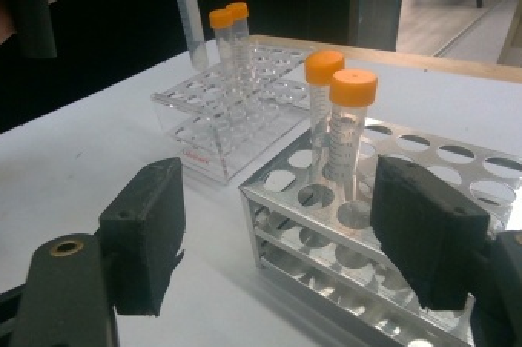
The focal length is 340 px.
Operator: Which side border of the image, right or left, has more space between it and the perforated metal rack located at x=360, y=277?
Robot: left
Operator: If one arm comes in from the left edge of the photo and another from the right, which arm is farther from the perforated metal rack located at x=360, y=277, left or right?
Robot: left
